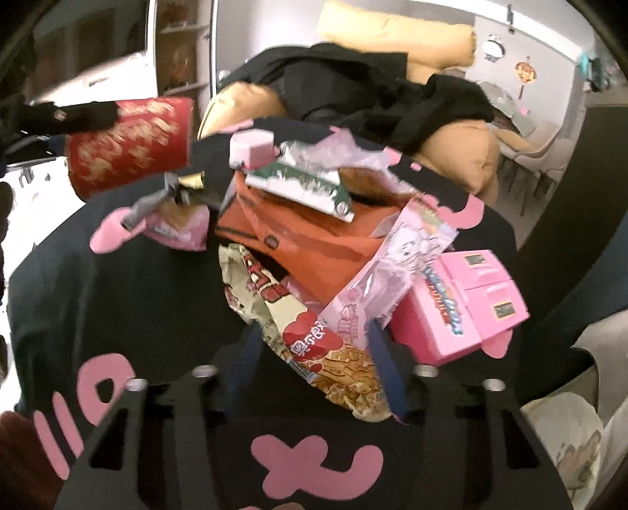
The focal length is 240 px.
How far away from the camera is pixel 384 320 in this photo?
5.25 inches

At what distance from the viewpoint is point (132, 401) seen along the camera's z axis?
5.2 centimetres

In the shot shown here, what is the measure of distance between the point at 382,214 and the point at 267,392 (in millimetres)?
153

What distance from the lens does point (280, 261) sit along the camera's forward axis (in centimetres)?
15.6

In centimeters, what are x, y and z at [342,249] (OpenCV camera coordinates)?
(1.8, -0.9, 15.1)

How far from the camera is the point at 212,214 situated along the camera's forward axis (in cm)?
21.8

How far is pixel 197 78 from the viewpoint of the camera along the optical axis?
1.253m

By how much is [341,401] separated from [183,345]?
108 millimetres

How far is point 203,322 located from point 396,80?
661mm

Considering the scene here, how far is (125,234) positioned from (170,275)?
0.091 m

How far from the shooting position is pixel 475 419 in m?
0.053

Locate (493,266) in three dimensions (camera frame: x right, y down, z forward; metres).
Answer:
(0.148, 0.002, 0.160)

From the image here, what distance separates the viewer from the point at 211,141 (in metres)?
0.346

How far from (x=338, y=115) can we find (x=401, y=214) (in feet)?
1.438

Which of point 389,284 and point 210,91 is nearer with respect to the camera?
point 389,284

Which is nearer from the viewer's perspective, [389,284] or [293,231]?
[389,284]

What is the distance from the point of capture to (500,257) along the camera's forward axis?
0.811 feet

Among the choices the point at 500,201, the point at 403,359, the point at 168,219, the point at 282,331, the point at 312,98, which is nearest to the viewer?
the point at 403,359

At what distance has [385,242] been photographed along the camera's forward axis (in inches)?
5.73

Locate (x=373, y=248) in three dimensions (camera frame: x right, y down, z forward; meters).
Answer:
(0.037, -0.010, 0.150)

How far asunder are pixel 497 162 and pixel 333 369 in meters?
0.477

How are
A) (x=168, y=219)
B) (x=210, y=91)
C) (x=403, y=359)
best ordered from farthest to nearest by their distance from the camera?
(x=210, y=91) → (x=168, y=219) → (x=403, y=359)
